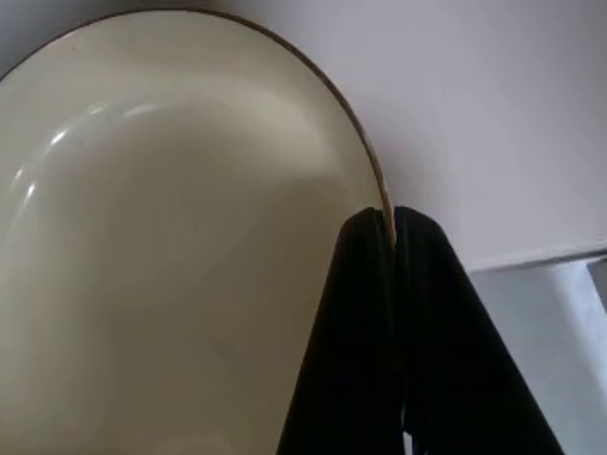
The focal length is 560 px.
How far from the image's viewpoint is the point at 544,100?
0.663 feet

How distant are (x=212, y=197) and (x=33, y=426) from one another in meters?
0.082

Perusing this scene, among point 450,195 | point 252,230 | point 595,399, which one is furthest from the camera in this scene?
point 595,399

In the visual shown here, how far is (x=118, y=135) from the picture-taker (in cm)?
17.0

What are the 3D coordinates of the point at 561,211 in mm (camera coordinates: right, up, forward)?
(93, 6, 197)

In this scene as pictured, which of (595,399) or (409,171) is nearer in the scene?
(409,171)

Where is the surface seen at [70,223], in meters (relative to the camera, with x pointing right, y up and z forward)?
(-0.069, 0.001, 0.173)

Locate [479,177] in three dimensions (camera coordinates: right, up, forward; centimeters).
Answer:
(6.5, 1.9, 20.4)

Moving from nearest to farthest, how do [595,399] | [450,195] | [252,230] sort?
[252,230] < [450,195] < [595,399]

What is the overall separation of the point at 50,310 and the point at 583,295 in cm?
54.9

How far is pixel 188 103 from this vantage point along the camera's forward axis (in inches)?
6.43

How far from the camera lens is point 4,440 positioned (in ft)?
0.522

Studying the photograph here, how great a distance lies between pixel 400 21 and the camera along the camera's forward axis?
0.219 m

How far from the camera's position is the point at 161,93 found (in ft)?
0.540

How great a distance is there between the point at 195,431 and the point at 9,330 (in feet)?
0.204

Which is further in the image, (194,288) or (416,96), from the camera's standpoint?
(416,96)

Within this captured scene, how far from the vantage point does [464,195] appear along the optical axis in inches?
8.07

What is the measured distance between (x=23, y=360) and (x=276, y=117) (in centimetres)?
10.1

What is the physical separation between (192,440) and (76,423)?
35mm

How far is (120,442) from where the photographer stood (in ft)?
0.533

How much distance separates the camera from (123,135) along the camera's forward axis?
0.170 meters

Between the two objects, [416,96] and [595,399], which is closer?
[416,96]

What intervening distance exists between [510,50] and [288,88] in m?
0.106
